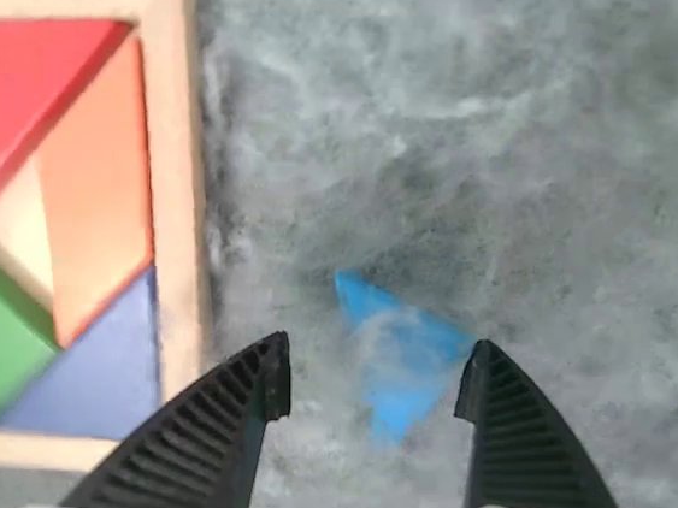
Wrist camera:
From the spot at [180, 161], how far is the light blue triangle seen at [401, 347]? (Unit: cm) About 7cm apart.
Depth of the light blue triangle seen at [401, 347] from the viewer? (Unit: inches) Maybe 5in.
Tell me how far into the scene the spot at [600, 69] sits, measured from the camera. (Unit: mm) Estimated at 118mm.
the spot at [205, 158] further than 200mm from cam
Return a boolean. False
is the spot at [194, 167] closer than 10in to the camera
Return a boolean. True
